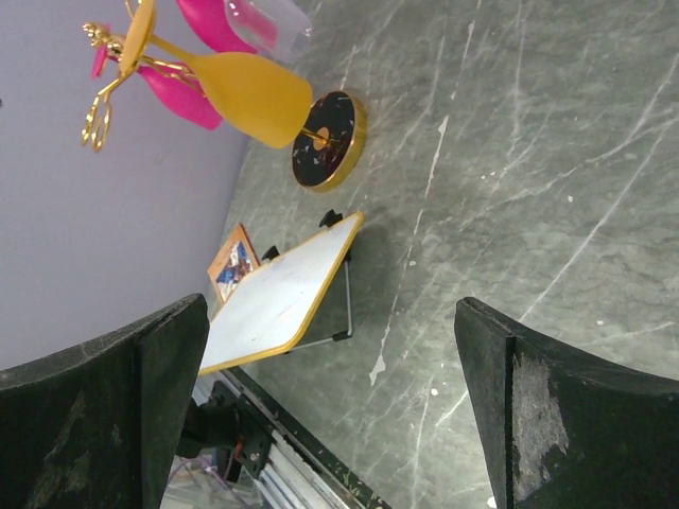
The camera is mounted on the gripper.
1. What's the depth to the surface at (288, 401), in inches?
The surface at (288, 401) sits about 23.5 inches away.
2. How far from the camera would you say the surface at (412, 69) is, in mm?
I'd estimate 541 millimeters.
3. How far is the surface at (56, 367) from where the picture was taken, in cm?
The surface at (56, 367) sits about 7.7 centimeters away.
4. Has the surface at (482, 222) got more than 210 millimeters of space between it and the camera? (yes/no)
yes
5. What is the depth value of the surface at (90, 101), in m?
Its depth is about 0.709 meters.
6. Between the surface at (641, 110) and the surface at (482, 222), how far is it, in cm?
Looks like 15.8 centimeters.
